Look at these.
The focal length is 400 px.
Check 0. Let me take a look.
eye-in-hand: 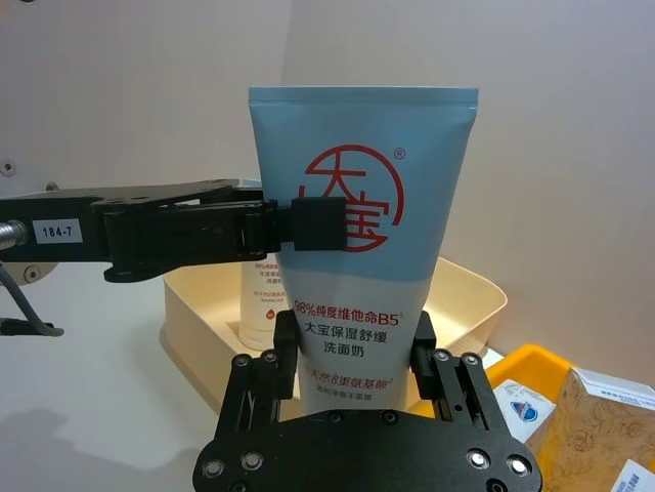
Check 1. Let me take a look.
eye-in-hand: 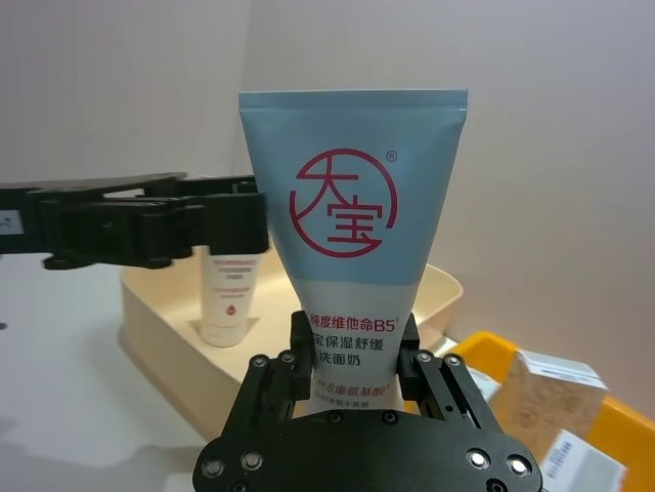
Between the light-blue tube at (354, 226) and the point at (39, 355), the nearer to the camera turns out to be the light-blue tube at (354, 226).
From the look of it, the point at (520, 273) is 46 centimetres from the camera.
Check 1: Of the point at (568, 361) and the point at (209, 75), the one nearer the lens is the point at (568, 361).
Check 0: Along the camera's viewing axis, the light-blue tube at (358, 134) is 14 centimetres out.
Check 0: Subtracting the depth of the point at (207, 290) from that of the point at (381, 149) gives -32 centimetres.
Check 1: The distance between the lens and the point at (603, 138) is 39 centimetres.
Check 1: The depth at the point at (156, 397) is 34 centimetres.
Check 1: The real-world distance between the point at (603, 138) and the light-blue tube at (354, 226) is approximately 37 centimetres.
